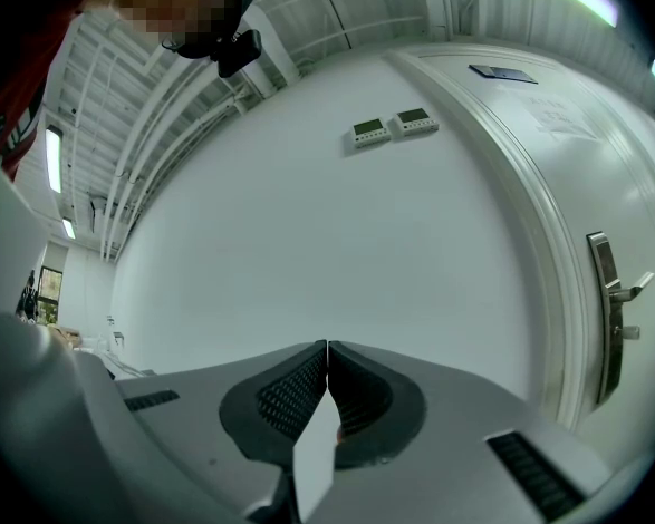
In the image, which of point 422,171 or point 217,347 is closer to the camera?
point 422,171

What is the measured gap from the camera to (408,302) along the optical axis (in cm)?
22.5

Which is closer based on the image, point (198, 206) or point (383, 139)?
point (383, 139)

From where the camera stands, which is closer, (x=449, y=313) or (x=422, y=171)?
(x=449, y=313)

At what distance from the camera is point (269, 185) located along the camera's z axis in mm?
421

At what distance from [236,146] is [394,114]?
2.257 ft

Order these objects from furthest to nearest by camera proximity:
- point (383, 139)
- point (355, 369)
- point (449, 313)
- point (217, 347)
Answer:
point (217, 347)
point (383, 139)
point (449, 313)
point (355, 369)

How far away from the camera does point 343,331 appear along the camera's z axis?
24.9cm

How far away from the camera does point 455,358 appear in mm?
177

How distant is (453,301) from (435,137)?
33.2 cm

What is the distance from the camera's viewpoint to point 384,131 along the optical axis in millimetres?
312

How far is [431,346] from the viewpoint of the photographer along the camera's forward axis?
196 millimetres

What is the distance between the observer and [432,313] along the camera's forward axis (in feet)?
0.68

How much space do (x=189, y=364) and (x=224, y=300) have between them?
27.6 centimetres

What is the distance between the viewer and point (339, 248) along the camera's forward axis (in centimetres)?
29.1

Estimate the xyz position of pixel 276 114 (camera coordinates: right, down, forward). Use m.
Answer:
(-0.226, -0.649, 0.577)

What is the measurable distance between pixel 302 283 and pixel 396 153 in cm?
32.5

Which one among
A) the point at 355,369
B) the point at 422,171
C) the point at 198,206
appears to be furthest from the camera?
the point at 198,206

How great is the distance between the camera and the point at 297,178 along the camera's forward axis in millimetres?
385

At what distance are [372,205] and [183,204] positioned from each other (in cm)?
96.9

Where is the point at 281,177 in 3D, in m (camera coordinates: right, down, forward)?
(-0.122, -0.224, 0.411)

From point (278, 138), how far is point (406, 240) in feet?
1.79

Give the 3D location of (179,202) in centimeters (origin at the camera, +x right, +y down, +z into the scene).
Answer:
(-87.0, -34.5, 76.3)
